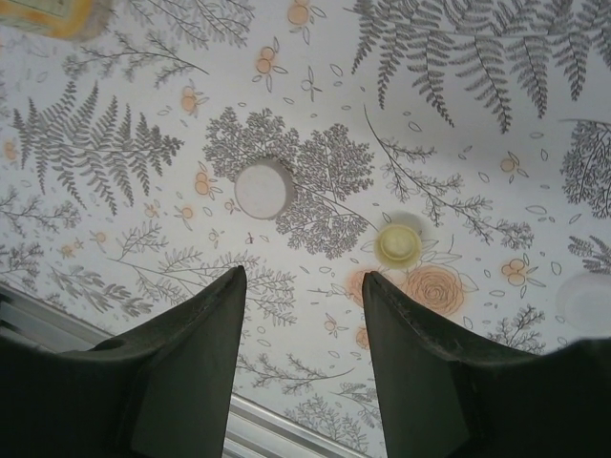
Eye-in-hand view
Looking from the camera, where would a wedge on the white cap seen at <264, 188> stop it from drifting sideways into the yellow cap seen at <398, 244>, left or right?
right
Pushed sideways the short way to the frame's border, which border does the yellow cap seen at <398, 244> hit, left or right?
right
